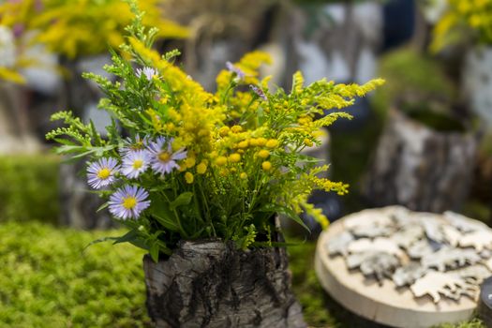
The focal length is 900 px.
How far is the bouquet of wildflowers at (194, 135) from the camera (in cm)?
67.6
